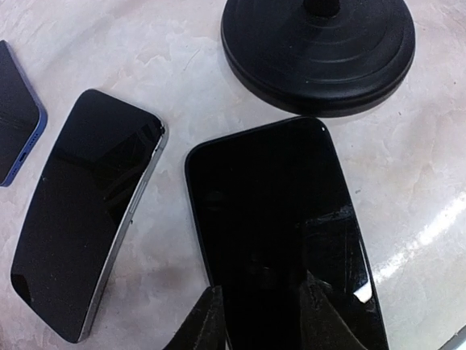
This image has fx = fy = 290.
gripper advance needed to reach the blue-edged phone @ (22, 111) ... 94 mm.
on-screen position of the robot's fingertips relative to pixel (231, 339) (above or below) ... Above.
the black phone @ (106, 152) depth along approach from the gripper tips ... 62 mm.
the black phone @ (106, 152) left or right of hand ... Left.
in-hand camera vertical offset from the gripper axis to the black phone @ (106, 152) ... Up 29 mm.
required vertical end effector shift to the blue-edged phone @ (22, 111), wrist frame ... Up 48 mm.
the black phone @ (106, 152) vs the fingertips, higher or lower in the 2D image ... Higher.
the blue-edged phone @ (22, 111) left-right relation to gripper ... Left.
